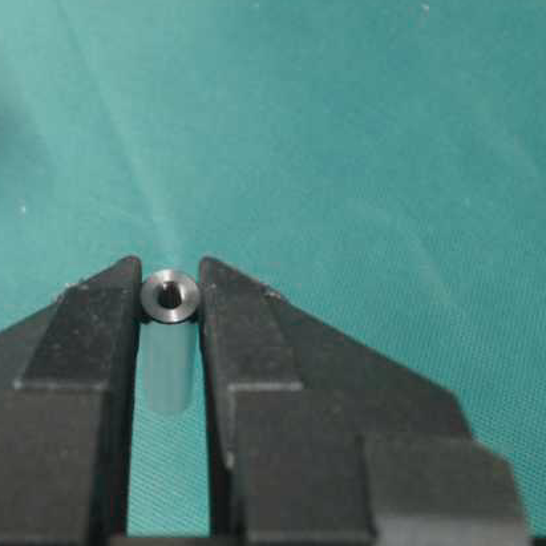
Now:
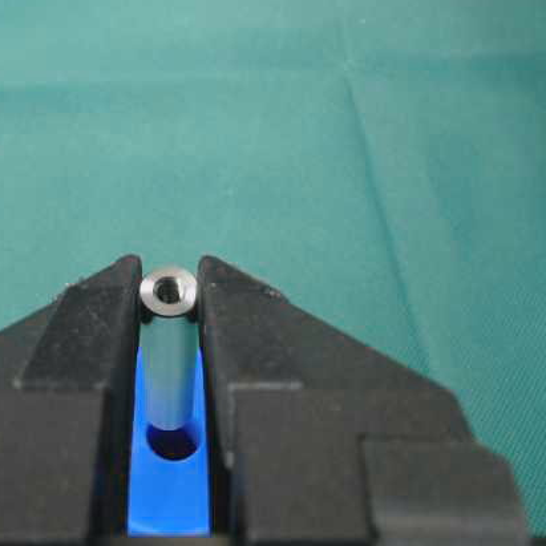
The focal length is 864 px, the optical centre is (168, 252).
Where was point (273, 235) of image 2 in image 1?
out of view
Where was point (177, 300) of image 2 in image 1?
moved
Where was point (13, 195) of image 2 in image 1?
out of view
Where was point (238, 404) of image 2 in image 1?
on the gripper
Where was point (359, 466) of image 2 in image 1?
on the gripper
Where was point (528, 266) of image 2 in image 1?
out of view
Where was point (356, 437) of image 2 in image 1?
on the gripper
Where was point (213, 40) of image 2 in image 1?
out of view
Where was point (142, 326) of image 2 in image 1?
moved
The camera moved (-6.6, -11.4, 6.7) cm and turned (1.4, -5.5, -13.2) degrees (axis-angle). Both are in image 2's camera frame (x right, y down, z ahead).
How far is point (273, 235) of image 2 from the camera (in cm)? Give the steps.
In image 1: out of view, so can't triangulate
Depth ≈ 30.0 cm
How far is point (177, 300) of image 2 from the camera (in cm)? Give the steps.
In image 1: it moved, so can't triangulate
Depth ≈ 14.7 cm
